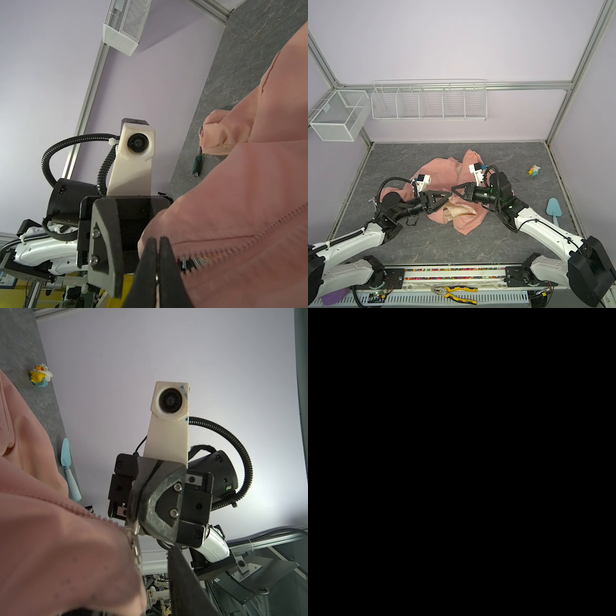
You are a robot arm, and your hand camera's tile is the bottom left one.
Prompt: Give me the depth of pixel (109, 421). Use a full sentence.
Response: The distance from the camera to pixel (109, 421) comes out to 0.677 m.

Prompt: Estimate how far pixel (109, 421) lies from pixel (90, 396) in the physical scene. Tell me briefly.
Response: Pixel (90, 396) and pixel (109, 421) sit about 0.112 m from each other.

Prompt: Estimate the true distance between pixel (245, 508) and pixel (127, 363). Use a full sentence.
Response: The segment joining pixel (245, 508) and pixel (127, 363) has a length of 0.744 m.

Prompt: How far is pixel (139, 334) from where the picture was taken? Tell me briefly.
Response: Pixel (139, 334) has a depth from the camera of 0.642 m.

